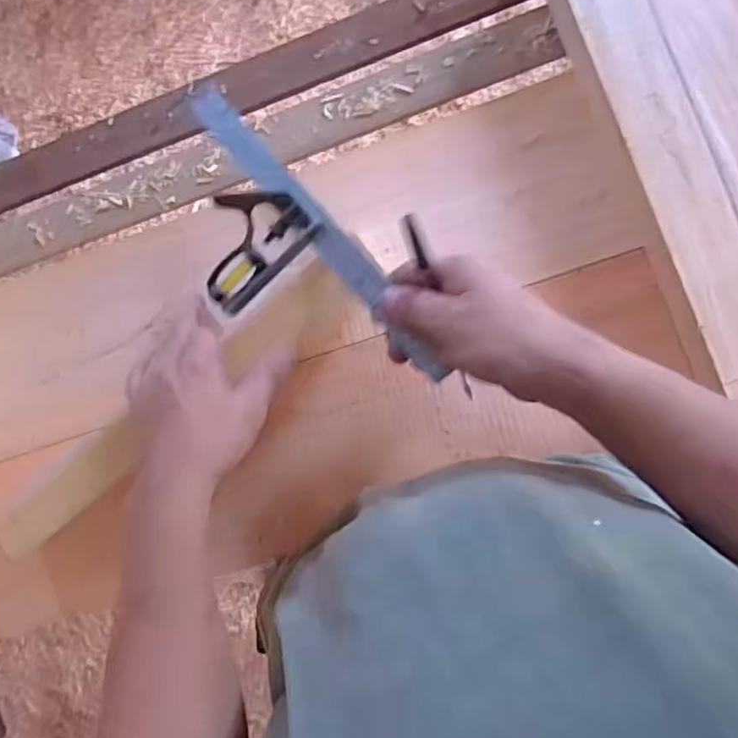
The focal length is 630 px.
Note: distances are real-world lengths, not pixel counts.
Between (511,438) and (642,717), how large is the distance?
0.985 feet

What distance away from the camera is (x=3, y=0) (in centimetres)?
135.9

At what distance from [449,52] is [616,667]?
47.3 cm

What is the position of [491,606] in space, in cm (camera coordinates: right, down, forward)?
(5.2, 10.4, 29.1)

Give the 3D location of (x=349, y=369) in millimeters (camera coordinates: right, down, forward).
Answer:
(-19, -1, 522)

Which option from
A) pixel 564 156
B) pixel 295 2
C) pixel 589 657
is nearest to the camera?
pixel 589 657

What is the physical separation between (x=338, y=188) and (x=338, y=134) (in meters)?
0.051

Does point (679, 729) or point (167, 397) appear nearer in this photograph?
point (679, 729)

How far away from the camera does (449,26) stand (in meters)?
0.531

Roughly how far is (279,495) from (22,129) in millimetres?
1285

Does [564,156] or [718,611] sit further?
[564,156]

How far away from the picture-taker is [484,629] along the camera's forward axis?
0.924 feet

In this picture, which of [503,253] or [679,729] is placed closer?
[679,729]

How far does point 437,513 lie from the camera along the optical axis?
0.376 m

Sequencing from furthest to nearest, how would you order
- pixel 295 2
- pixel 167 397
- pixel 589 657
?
pixel 295 2, pixel 167 397, pixel 589 657

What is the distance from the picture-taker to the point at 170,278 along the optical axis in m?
0.516

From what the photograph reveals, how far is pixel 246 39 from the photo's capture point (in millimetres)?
1317

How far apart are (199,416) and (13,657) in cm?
136.7

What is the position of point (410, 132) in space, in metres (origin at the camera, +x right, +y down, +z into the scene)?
(0.031, -0.196, 0.514)

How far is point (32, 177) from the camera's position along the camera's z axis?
53.5 cm

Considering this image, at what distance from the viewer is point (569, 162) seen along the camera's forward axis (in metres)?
0.507

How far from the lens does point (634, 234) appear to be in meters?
0.504

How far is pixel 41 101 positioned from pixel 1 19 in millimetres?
236
